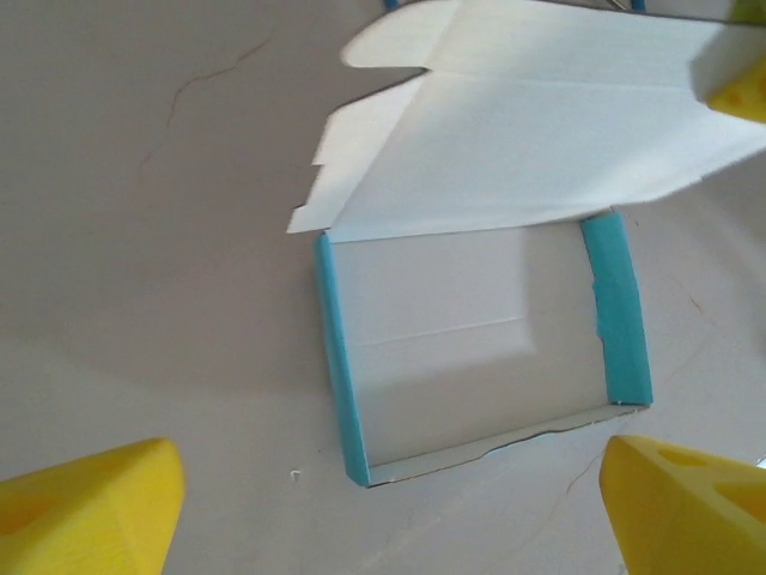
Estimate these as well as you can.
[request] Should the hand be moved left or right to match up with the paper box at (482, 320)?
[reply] right
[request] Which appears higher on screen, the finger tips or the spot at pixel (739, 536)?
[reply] The finger tips.
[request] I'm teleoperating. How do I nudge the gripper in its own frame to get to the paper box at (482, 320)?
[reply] Right by 63mm; down by 83mm; forward by 203mm.
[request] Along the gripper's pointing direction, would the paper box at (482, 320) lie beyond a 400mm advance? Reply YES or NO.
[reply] NO.
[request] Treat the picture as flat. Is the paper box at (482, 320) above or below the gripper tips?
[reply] Above.
